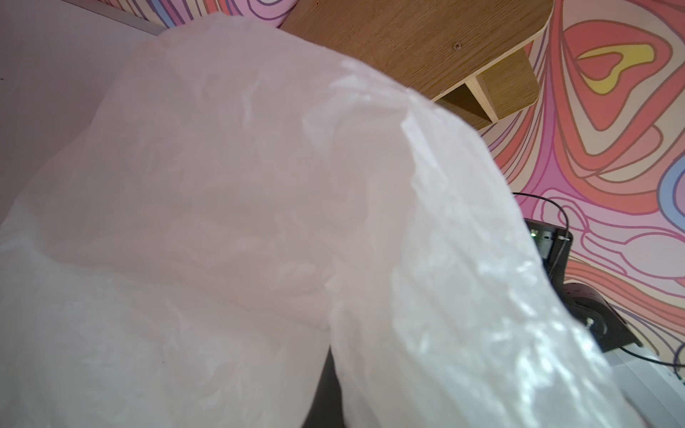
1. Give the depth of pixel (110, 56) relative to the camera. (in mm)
299 millimeters.
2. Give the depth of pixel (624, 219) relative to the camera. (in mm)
488 millimeters.
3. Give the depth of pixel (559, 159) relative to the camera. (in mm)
542 millimeters.
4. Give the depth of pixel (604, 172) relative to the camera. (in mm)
500 millimeters.
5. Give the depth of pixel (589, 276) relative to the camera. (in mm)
528 millimeters.
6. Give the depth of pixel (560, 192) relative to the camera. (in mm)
544 millimeters.
